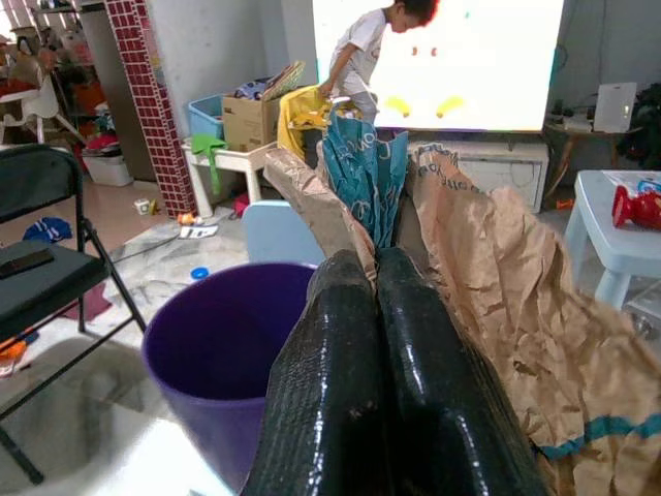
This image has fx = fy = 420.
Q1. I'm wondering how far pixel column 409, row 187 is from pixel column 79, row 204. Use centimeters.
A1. 119.9

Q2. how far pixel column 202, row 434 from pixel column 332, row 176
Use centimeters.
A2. 43.4

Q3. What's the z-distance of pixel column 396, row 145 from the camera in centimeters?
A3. 12.4

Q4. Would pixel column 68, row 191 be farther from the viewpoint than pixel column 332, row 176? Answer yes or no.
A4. yes

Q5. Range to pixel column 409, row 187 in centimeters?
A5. 12.9

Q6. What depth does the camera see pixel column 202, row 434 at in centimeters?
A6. 46.1

